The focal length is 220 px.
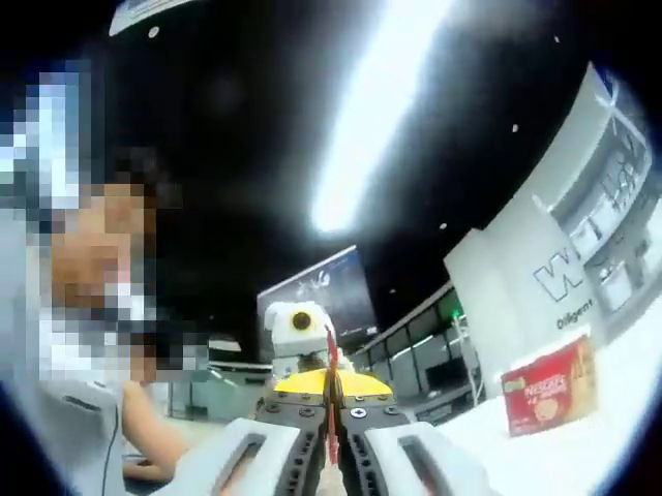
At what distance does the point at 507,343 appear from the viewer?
1.761 m

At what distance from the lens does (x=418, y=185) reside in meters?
1.999

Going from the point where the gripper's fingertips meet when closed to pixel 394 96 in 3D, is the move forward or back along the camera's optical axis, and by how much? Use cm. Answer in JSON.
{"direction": "forward", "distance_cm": 103.4}

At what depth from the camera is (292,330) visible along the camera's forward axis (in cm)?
24.9

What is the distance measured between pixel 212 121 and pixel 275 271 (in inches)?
77.97

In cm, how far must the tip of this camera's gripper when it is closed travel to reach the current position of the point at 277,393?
5.6

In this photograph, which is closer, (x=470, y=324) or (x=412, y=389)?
(x=470, y=324)

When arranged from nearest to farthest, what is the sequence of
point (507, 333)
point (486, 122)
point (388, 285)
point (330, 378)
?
1. point (330, 378)
2. point (486, 122)
3. point (507, 333)
4. point (388, 285)

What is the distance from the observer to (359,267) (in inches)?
31.66

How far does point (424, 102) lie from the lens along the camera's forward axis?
4.323 ft

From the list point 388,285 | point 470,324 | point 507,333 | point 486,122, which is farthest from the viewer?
point 388,285

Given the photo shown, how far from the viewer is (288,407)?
7.4cm

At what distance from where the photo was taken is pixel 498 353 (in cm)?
184.0

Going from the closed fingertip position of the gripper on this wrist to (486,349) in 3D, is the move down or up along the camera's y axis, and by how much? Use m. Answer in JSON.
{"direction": "down", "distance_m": 0.941}

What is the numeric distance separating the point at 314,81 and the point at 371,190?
46.42 inches

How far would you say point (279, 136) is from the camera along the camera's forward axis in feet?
5.105

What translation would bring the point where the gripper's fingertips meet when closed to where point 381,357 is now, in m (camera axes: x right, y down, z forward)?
(1.135, 2.069, 4.608)

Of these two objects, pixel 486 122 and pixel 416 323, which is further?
pixel 416 323

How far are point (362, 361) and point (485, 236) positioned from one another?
161.54 inches

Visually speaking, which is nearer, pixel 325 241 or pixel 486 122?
pixel 486 122

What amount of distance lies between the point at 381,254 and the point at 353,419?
276.8 cm

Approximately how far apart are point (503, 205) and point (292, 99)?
275.0 cm

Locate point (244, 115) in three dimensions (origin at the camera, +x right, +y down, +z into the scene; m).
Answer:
(-0.704, -1.220, 1.342)

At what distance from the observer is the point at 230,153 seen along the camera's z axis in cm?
159.0

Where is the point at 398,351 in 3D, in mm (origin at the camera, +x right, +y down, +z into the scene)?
(1446, 1858, 4353)

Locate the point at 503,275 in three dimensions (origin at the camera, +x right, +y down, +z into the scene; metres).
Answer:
(2.067, 0.106, 2.052)

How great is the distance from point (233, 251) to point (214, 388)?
10.646 feet
